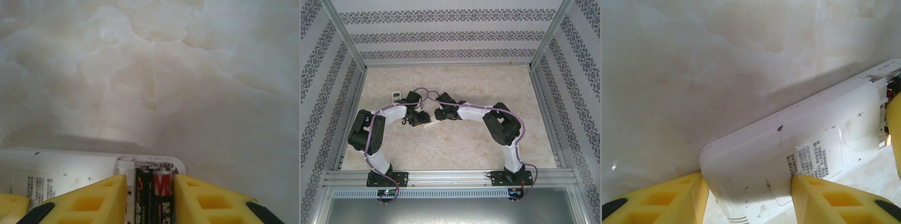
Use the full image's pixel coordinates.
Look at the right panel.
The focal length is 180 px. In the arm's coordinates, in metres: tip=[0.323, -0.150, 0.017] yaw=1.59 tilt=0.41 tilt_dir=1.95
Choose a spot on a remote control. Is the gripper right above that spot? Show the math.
Remote control: at (798, 135)
Spot straight below the gripper: (750, 180)
Error right in the image ≈ 0.020 m
Error up in the image ≈ 0.027 m
Image right, in the arm's axes = (cos(yaw), sin(yaw)) = (cos(1.59), sin(1.59)) = (-0.019, 1.000)
Image up, in the arm's axes = (-sin(yaw), cos(yaw)) = (-1.000, -0.019)
Move = error right × image right + error up × image up = 0.020 × (-0.019, 1.000) + 0.027 × (-1.000, -0.019) = (-0.027, 0.019) m
New position = tip + move = (0.323, -0.150) + (-0.027, 0.019) = (0.296, -0.131) m
Length of the move = √((-0.027)² + 0.019²) = 0.033 m
Lined up (within 0.02 m)? 0.033 ≥ 0.02, so no
